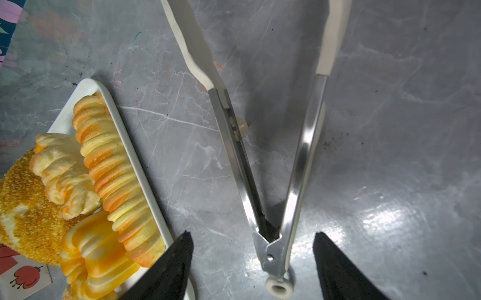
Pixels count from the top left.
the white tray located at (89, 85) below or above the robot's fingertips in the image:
Above.
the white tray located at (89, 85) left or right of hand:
Left.
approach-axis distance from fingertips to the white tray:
17 centimeters.
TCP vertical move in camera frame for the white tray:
Up.
